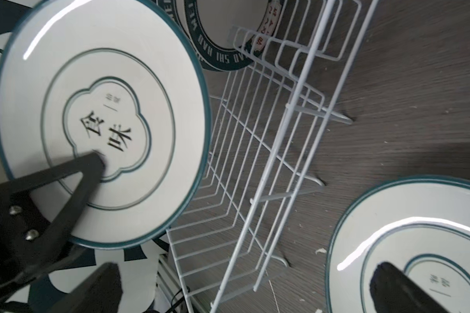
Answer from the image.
Input: Determine the displacement, expressed in the gripper frame, that brings the fingertips to the white plate at (99,83). Answer in a sentence.
Output: 11.3 centimetres to the left, 2.8 centimetres up and 12.2 centimetres forward to get there.
